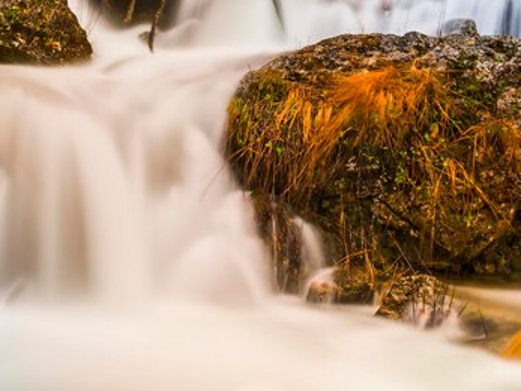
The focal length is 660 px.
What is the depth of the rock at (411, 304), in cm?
314.3
